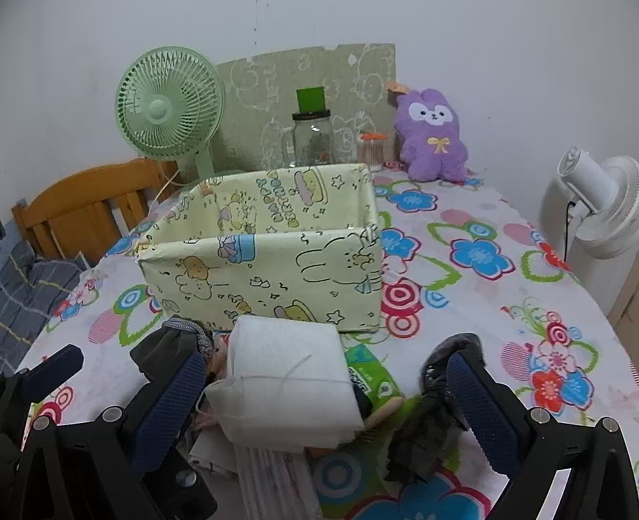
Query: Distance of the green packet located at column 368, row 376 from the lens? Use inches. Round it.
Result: roughly 7 inches
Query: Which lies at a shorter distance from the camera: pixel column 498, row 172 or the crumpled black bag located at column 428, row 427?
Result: the crumpled black bag located at column 428, row 427
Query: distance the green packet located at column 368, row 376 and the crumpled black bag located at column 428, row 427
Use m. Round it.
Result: roughly 0.05 meters
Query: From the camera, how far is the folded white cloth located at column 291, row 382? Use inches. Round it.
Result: roughly 6 inches
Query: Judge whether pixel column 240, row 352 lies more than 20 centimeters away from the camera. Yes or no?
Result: no
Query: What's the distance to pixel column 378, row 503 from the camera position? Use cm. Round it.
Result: roughly 12 centimeters
